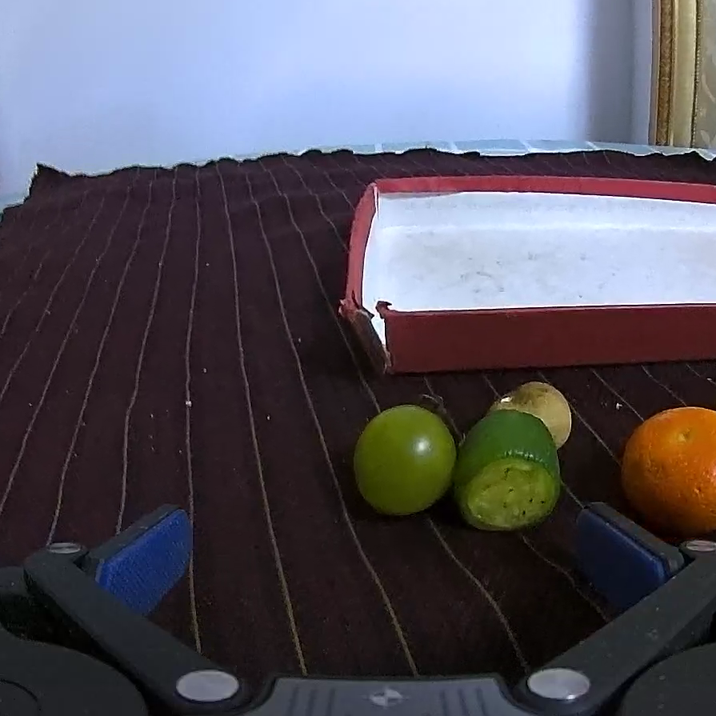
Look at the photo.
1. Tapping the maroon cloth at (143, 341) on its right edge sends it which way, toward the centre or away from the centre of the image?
Away from the centre.
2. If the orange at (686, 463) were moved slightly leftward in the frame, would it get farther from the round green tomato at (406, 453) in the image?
No.
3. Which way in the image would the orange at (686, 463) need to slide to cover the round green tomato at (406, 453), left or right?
Left.
